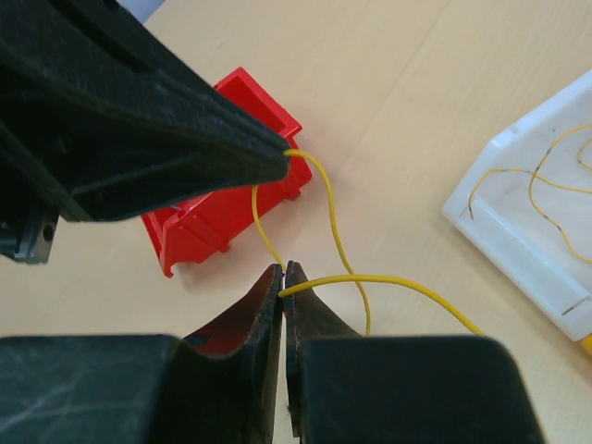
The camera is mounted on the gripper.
[request] Tell me which of the surface at (276, 42) and the surface at (118, 233) sits nearer to the lens.
[reply] surface at (118, 233)
[request] Please report the distance between the lens and the surface at (15, 289). Give it in m. Leave out the unit.
[reply] 0.441
[request] quick q: the surface at (290, 286) under 0.08 metres from the cam? Yes or no?
[reply] No.
[request] Is the surface at (220, 302) out past 0.68 metres from the camera? Yes or no?
[reply] No.
[request] Along the viewing direction, how far away is the surface at (202, 53) (m)? Leave out the unit.
[reply] 0.546
[request] Along the viewing direction, how far away is the surface at (99, 228) (m)? Leave out the unit.
[reply] 0.442
[request] If you stretched a string from the surface at (202, 53) straight to the surface at (99, 228), how long would it be (m)? Leave out the unit.
[reply] 0.298
